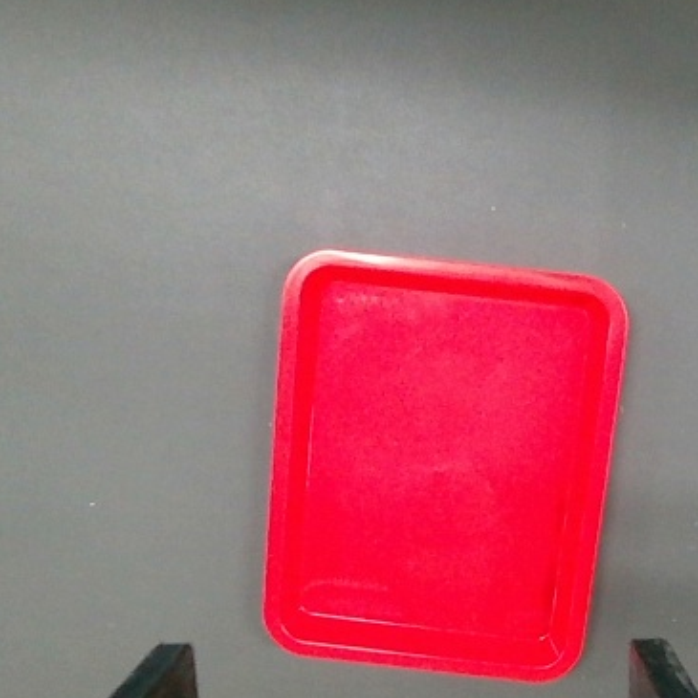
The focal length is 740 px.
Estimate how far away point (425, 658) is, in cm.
63.0
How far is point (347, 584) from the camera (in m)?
0.637
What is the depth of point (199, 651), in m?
0.654
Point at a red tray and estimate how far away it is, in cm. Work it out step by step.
Position in the image: (446, 410)
Endpoints: (417, 667), (461, 262)
Size in the image = sqrt((461 - 417)^2 + (667 - 262)^2) = 407 px
True size ≈ 34.0 cm
Depth = focal length * true size / size in the image = 740 * 34.0 / 407 = 61.8 cm
